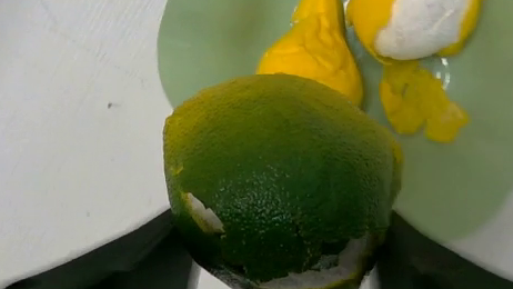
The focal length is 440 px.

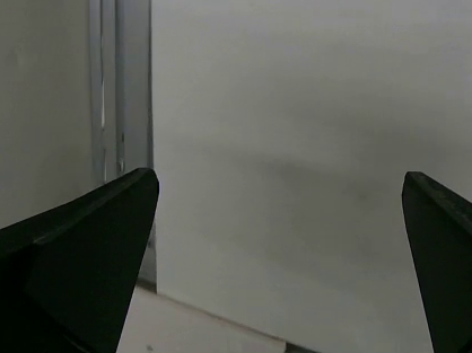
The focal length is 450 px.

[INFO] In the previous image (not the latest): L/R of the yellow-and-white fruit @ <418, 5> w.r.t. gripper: Right
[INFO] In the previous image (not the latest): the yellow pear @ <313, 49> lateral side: Right
